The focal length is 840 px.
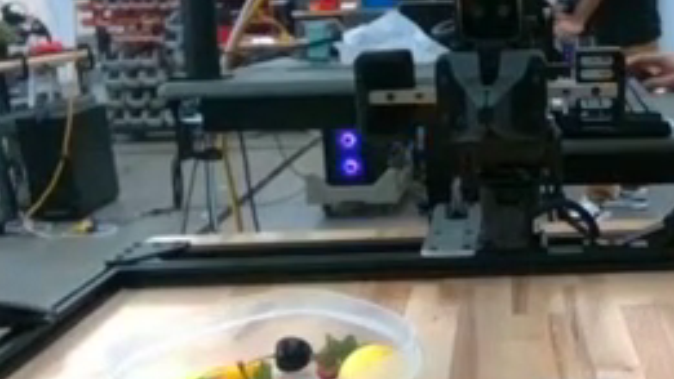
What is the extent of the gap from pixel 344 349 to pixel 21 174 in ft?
12.373

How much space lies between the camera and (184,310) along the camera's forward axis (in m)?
0.748

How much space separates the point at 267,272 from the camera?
82.7 cm

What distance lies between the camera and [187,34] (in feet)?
3.922

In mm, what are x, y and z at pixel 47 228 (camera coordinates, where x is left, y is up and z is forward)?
(1250, -187, 4014)

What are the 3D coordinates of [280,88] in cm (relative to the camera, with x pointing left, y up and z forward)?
(7.7, 14.4, 128.8)

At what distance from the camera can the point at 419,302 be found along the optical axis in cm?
70.5

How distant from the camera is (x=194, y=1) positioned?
1170mm

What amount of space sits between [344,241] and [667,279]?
330 mm

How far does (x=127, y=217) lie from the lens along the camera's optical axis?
403.3cm

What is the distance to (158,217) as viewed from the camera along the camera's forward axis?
3.998 m

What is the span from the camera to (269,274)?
82.7 cm

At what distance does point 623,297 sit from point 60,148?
12.221 feet

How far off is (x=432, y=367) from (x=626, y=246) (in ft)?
0.934

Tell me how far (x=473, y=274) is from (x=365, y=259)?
107 mm

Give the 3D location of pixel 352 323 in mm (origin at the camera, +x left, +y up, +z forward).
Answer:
(-12, -97, 609)

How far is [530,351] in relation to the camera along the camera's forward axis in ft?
1.936
